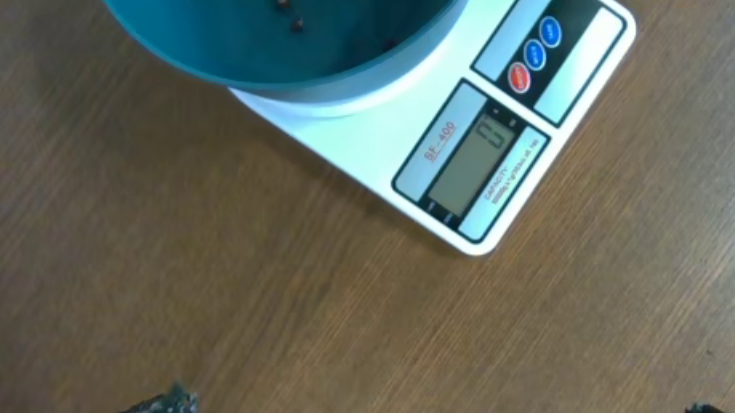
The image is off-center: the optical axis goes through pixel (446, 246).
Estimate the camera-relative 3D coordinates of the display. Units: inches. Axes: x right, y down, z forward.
(0.7, -1.9, 10.6)

